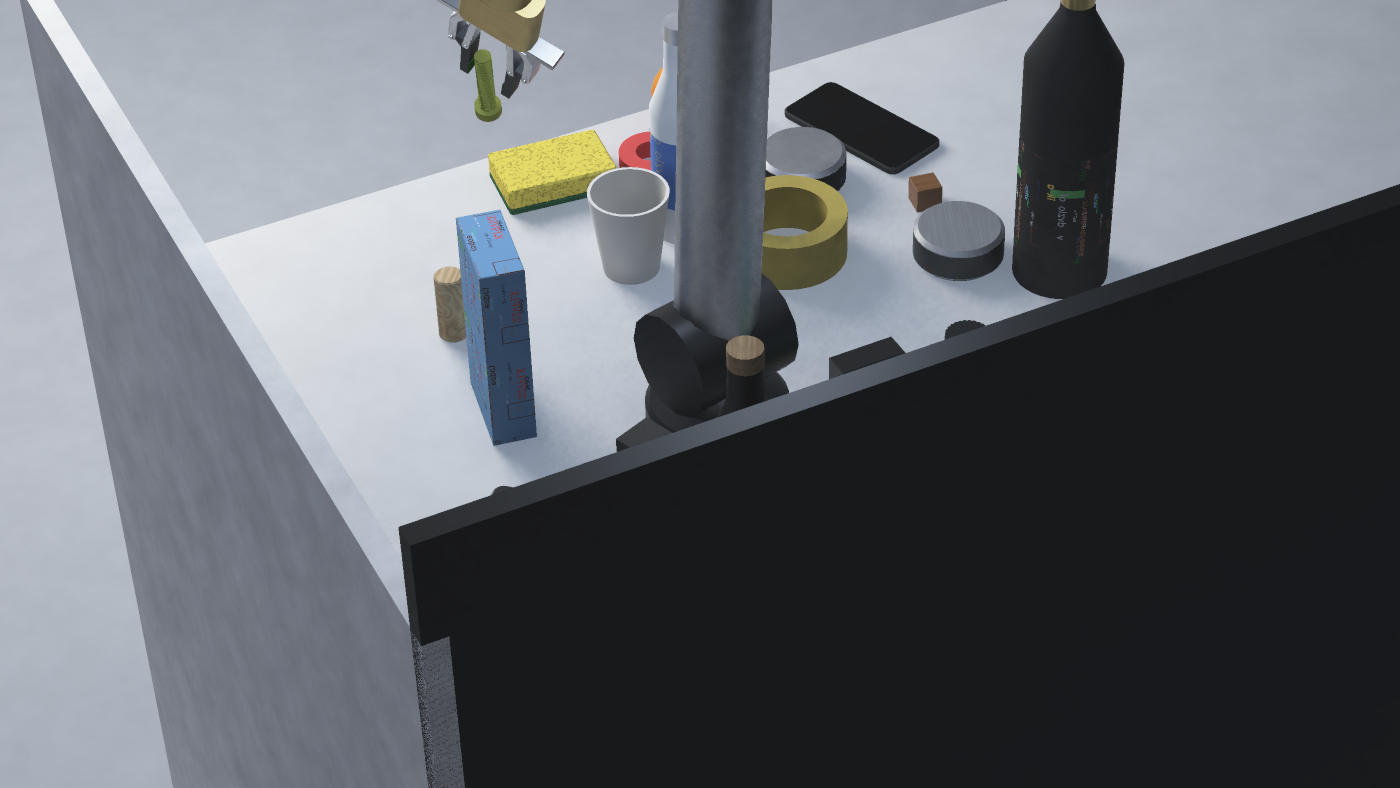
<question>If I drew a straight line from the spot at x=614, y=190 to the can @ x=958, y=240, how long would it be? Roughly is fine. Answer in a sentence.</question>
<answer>The straight-line distance between the spot at x=614, y=190 and the can @ x=958, y=240 is 32 cm.</answer>
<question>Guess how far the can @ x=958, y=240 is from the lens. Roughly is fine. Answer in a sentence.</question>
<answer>The can @ x=958, y=240 is at a depth of 284 cm.</answer>
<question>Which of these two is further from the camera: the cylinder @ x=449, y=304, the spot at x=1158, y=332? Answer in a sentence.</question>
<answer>Of the cylinder @ x=449, y=304 and the spot at x=1158, y=332, the more distant from the viewpoint is the cylinder @ x=449, y=304.</answer>
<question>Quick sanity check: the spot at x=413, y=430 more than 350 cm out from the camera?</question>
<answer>no</answer>
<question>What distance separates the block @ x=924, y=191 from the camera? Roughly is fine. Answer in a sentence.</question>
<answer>The photo places the block @ x=924, y=191 at a depth of 291 cm.</answer>
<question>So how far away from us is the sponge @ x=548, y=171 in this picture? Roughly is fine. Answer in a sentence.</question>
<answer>From where the picture was taken, the sponge @ x=548, y=171 is about 294 cm away.</answer>
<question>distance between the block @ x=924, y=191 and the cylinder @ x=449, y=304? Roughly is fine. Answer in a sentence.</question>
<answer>Taking depth into account, the block @ x=924, y=191 and the cylinder @ x=449, y=304 are 48 cm apart.</answer>
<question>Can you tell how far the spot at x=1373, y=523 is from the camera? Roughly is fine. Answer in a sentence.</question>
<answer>The z-distance from the camera to the spot at x=1373, y=523 is 246 cm.</answer>
